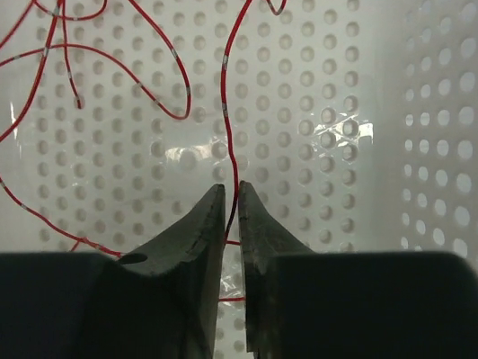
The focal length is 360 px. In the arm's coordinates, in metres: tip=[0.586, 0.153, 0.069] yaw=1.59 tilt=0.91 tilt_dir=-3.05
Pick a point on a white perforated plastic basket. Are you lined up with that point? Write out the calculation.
White perforated plastic basket: at (379, 103)
Going straight down, the gripper lands at: (239, 185)
Gap right in the picture ≈ 0.068 m
Gap up in the picture ≈ 0.039 m
Picture right, in the arm's axes = (cos(yaw), sin(yaw)) = (cos(1.59), sin(1.59)) = (-0.019, 1.000)
Picture up, in the arm's axes = (-sin(yaw), cos(yaw)) = (-1.000, -0.019)
Move = gap right · picture right + gap up · picture up = 0.068 · (-0.019, 1.000) + 0.039 · (-1.000, -0.019) = (-0.040, 0.067) m
Goal = tip + move = (0.586, 0.153) + (-0.040, 0.067) = (0.546, 0.220) m
Length of the move = √((-0.040)² + 0.067²) = 0.078 m
Lined up (within 0.02 m)? 0.078 ≥ 0.02, so no
